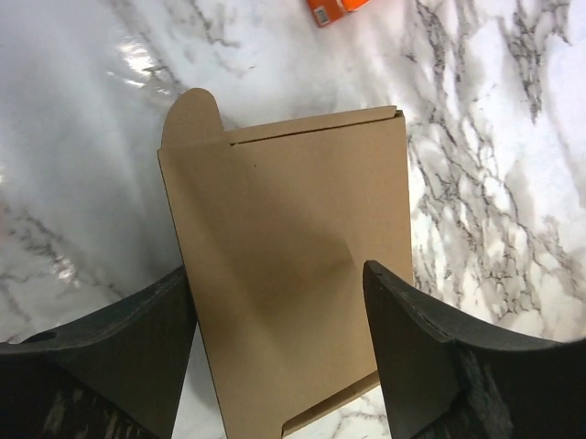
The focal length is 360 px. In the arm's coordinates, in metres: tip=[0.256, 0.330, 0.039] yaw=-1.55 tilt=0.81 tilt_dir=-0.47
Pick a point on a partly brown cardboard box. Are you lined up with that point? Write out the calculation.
Partly brown cardboard box: at (284, 206)
Where the gripper would land if lowered straight down: (280, 268)
Gap right in the image ≈ -0.003 m
Gap up in the image ≈ 0.028 m
Image right, in the arm's axes = (cos(yaw), sin(yaw)) = (cos(-1.55), sin(-1.55)) = (0.021, -1.000)
Image up, in the arm's axes = (-sin(yaw), cos(yaw)) = (1.000, 0.021)
Move = gap right * image right + gap up * image up = -0.003 * (0.021, -1.000) + 0.028 * (1.000, 0.021) = (0.028, 0.004) m
Goal = tip + move = (0.256, 0.330) + (0.028, 0.004) = (0.284, 0.334) m
Length of the move = sqrt(0.028^2 + 0.004^2) = 0.028 m
Lined up (within 0.02 m)? 0.028 >= 0.02, so no
